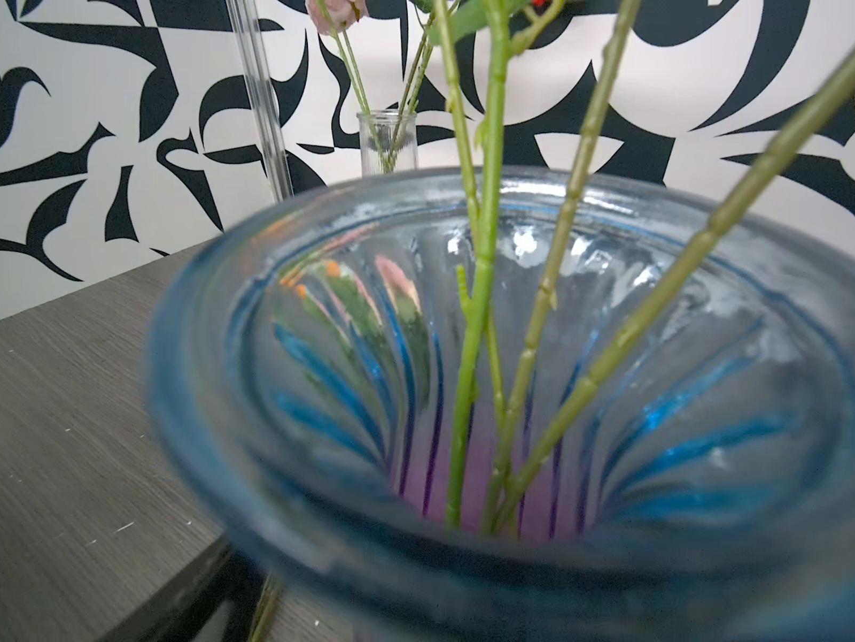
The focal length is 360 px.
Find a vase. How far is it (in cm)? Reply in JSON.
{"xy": [388, 148], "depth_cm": 41.5}
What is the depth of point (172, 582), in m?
0.07
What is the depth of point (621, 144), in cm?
47.3
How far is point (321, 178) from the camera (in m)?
0.75
